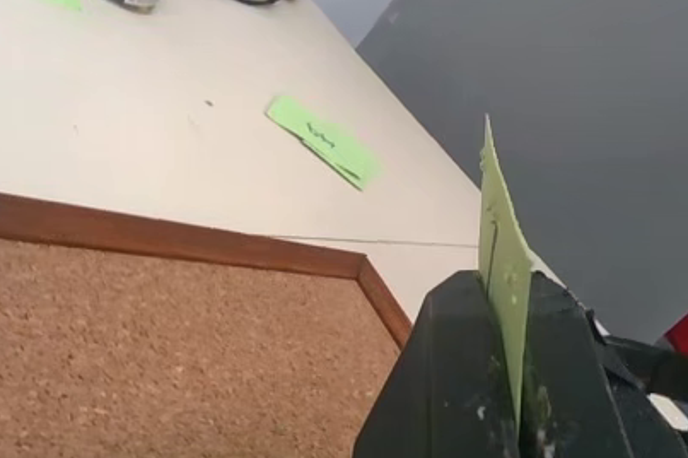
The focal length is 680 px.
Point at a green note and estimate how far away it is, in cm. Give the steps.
Location: (323, 135)
Endpoints: (276, 99), (373, 177)
Size in the image = √((373 - 276)² + (177 - 99)²) = 124 px
Real size ≈ 8.7 cm
Depth = focal length · real size / size in the image = 680 · 8.7 / 124 = 47.7 cm
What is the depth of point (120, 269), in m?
0.22
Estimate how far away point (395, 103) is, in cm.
69.4
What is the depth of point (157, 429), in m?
0.18
